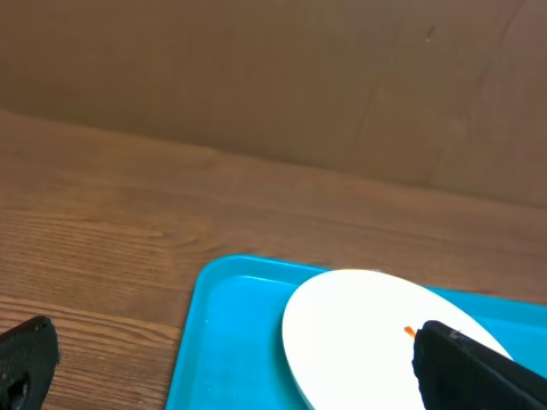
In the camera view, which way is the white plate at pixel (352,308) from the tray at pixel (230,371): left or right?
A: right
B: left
A

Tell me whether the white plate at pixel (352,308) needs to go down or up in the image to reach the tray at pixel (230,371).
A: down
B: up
A

